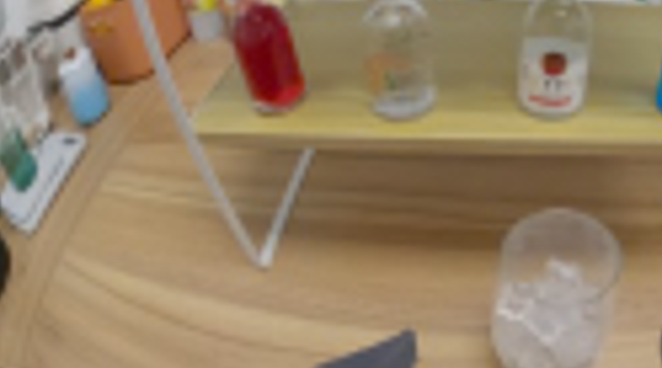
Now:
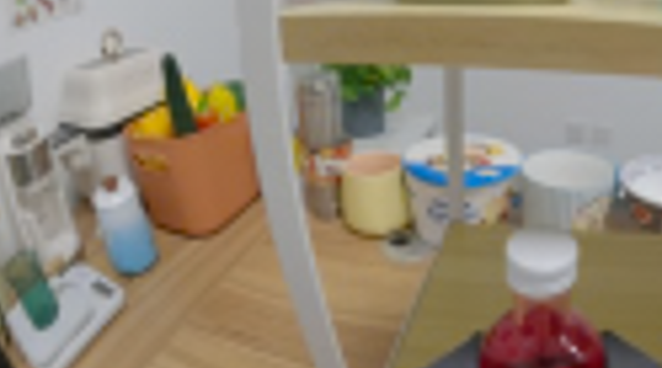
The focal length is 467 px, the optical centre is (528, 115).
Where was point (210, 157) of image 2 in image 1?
[144, 9]
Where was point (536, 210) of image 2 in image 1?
hidden
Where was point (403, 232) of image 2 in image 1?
hidden
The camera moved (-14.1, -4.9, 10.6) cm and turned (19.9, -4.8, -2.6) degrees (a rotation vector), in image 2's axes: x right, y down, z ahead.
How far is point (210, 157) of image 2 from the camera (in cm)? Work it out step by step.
In image 1: (144, 9)
Lens distortion: too large to triangulate
Depth by eye ≈ 49.8 cm
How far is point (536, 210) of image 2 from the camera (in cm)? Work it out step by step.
In image 1: hidden, so can't triangulate
Depth by eye ≈ 55.2 cm
